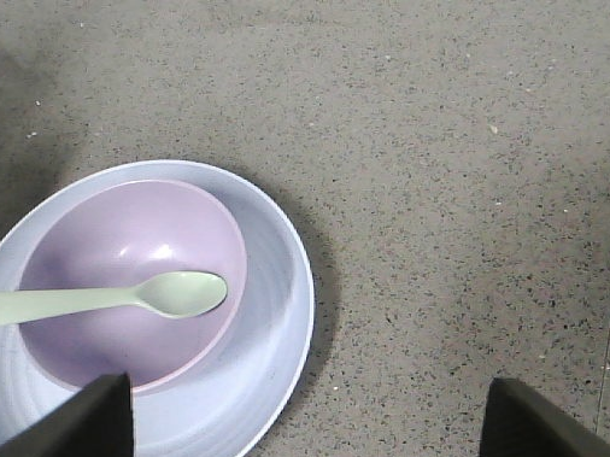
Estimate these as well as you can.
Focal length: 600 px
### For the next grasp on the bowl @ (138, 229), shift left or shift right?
left

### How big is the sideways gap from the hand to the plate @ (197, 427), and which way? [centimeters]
left: 6.6 cm

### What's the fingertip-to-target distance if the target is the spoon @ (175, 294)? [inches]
roughly 10.6 in

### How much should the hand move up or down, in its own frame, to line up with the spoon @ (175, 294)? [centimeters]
down: 7.8 cm

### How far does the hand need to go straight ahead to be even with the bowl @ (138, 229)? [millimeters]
roughly 284 mm

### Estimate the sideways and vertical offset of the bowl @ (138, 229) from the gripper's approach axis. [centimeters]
left: 11.6 cm and down: 4.8 cm

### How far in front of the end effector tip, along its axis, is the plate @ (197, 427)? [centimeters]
roughly 18.9 cm

